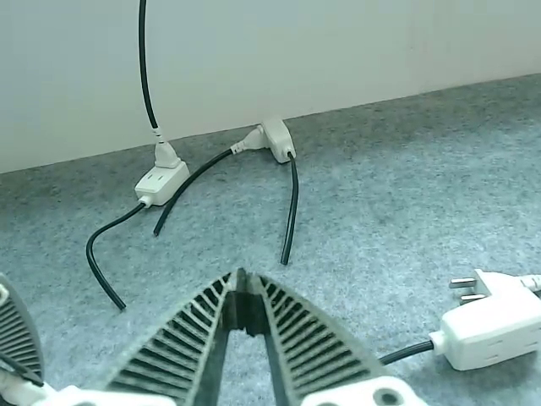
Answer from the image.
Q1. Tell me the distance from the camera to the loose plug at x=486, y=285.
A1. Approximately 8.6 inches

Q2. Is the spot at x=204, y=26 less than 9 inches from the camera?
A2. No

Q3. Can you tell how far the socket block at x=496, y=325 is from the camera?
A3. Approximately 7.2 inches

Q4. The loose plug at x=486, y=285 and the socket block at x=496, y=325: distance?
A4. Approximately 1.5 inches

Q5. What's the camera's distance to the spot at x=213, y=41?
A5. Approximately 15.3 inches

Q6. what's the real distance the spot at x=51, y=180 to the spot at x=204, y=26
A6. Approximately 9.0 inches

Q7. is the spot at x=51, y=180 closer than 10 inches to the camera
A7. No

